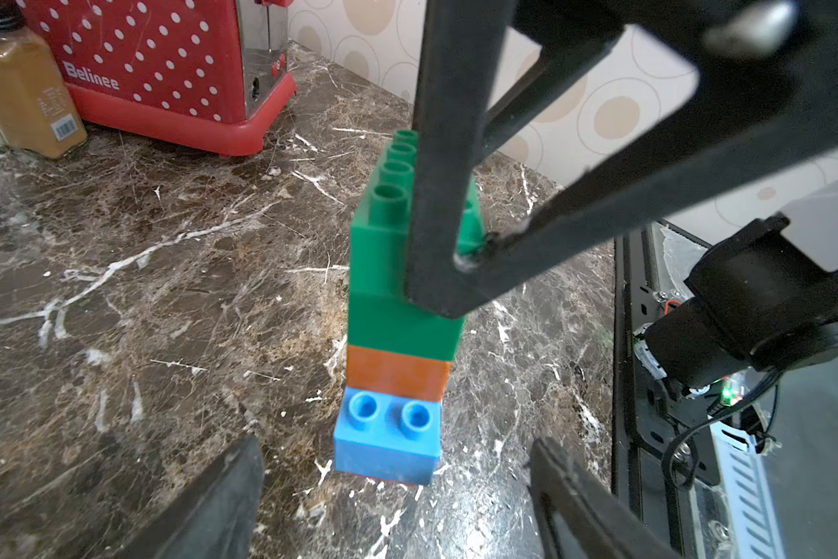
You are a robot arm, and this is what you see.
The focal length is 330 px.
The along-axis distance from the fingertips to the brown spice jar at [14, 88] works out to 8.6 inches.
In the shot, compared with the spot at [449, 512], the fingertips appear higher.
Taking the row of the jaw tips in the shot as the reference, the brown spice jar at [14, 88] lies above it.
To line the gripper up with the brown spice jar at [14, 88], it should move 11.3 inches to the left and 3.6 inches up.
